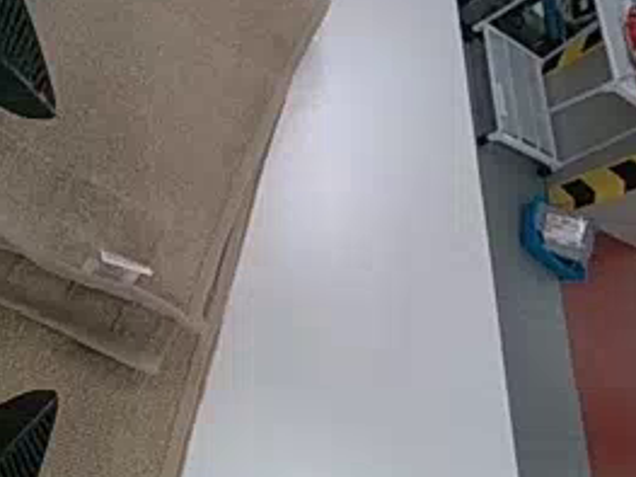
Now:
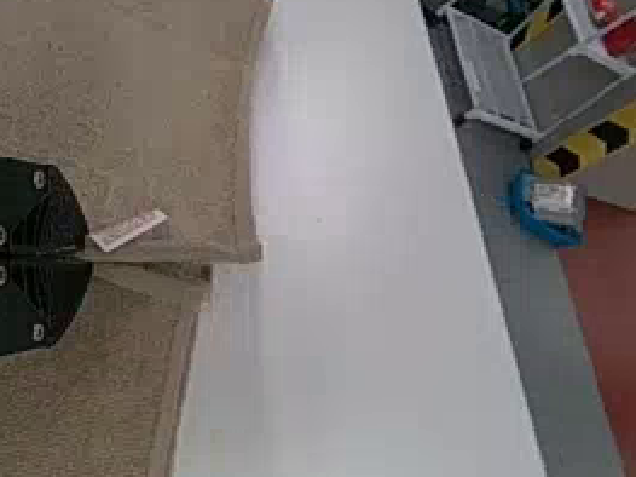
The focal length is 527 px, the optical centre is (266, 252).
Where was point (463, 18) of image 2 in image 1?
[499, 36]
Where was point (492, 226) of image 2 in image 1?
[499, 251]
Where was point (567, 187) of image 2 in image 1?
[579, 221]
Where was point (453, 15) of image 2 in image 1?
[489, 33]
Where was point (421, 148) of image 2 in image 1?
[446, 210]
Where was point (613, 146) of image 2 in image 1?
[631, 185]
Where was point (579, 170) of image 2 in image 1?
[593, 204]
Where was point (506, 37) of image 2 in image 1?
[539, 60]
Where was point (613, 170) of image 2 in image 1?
[628, 209]
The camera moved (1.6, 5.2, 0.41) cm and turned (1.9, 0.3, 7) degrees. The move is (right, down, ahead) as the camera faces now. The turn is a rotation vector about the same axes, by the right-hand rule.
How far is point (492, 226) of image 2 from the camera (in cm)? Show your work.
In image 1: (499, 251)
Lens distortion: small
With the camera's turn undone = (499, 251) rotated by (-1.9, -0.3, -7) degrees = (495, 240)
Parallax in y = 240 - 226 = 14 px
Pixels from centre = 240 - 252 = -12 px
Depth = (focal length × move down - pixels from centre × move ahead) / parallax = (527 × 5.2 - (-12) × 0.41) / 14 = (2740.4 - (-4.92)) / 14 = 2745.32 / 14 = 196.1 cm
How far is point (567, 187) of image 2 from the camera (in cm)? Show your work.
In image 1: (579, 221)
Lens distortion: small
With the camera's turn undone = (579, 221) rotated by (-1.9, -0.3, -7) degrees = (569, 201)
Parallax in y = 201 - 187 = 14 px
Pixels from centre = 201 - 252 = -51 px
Depth = (focal length × move down - pixels from centre × move ahead) / parallax = (527 × 5.2 - (-51) × 0.41) / 14 = (2740.4 - (-20.91)) / 14 = 2761.31 / 14 = 197.2 cm
